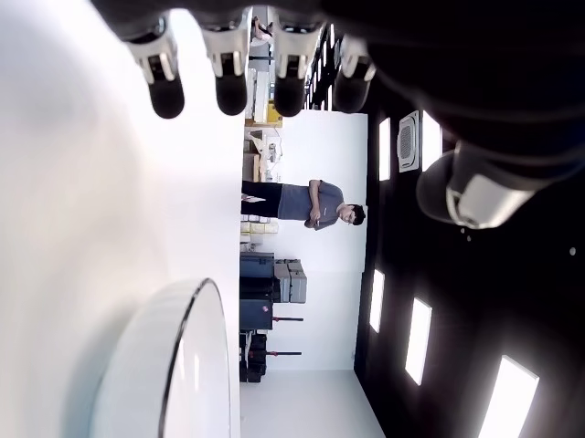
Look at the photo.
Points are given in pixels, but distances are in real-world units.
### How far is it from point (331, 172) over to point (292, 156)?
Approx. 43.2 cm

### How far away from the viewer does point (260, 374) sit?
Approx. 359.7 cm

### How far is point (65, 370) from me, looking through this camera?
Approx. 8.3 cm

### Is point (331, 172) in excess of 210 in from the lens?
No

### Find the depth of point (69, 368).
Approx. 8.6 cm

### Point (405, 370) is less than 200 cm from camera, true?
No

